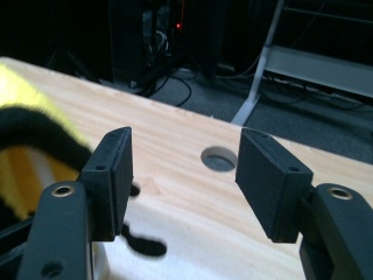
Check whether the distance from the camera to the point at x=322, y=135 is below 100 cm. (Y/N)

N

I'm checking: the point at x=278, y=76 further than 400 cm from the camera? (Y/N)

N

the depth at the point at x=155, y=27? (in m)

It's about 1.668 m away.

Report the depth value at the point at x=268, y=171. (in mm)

85 mm, roughly.

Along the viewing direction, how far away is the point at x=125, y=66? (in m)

It's roughly 1.534 m from the lens.

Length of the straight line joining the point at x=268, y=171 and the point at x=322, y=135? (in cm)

Close to 155.1 cm.

